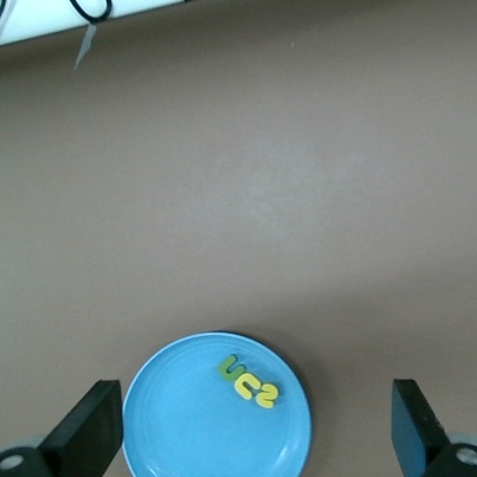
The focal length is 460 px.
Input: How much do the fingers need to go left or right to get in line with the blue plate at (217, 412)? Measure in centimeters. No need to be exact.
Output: 7 cm left or so.
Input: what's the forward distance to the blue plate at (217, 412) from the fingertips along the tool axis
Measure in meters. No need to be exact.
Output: I'd say 0.31 m.
